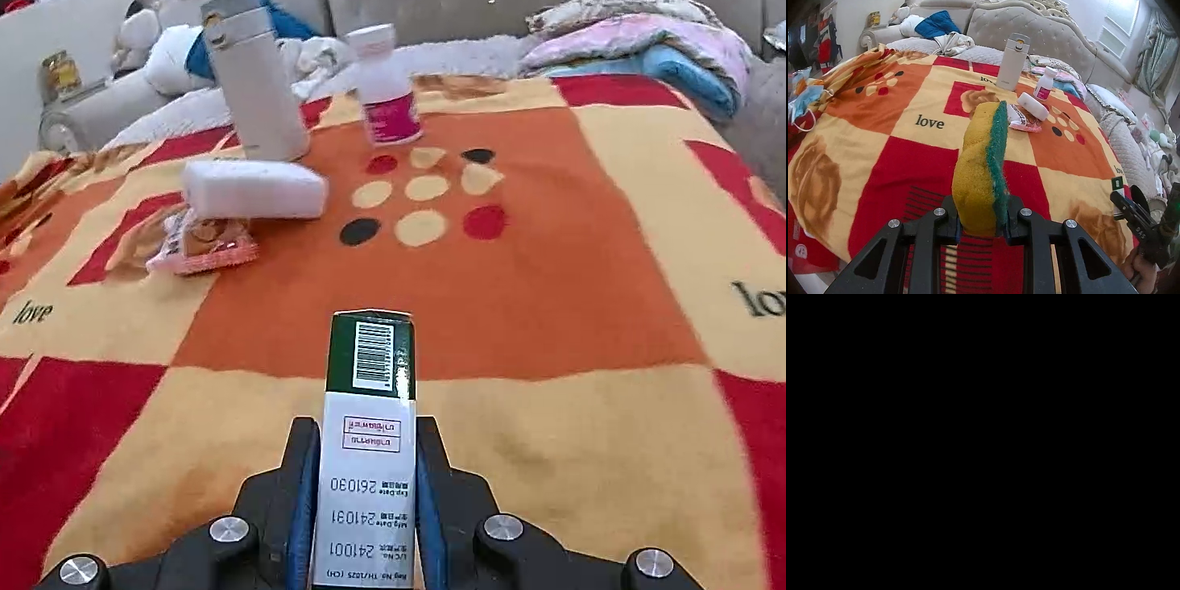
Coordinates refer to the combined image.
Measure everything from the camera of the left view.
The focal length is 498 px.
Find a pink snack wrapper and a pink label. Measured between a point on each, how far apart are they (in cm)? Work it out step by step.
Pink snack wrapper: at (202, 241), depth ≈ 30.3 cm
Pink label: at (394, 122), depth ≈ 40.8 cm
Offset in the image plane ≈ 17.6 cm
Depth offset = 40.8 − 30.3 = 10.5 cm
Straight-line distance = √(offset in the image plane² + depth offset²) = √(17.6² + 10.5²) = 20.5 cm
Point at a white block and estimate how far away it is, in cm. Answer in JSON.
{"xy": [257, 188], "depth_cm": 30.6}
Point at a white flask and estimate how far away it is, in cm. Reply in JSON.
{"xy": [257, 84], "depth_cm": 41.2}
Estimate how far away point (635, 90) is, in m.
0.42
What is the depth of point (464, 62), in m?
1.08
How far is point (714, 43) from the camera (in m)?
0.68
